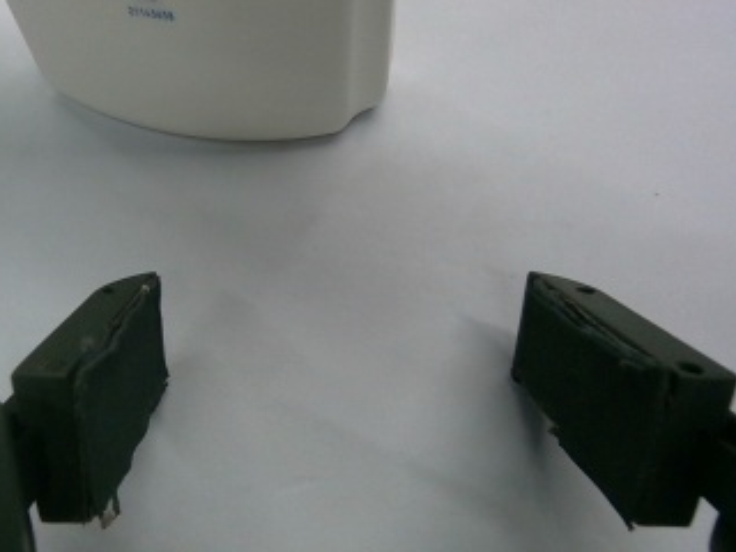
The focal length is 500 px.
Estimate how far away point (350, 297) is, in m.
0.113
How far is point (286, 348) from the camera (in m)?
0.107
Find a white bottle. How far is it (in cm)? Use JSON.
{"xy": [233, 70], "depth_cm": 11.7}
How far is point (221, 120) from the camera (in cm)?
12.9
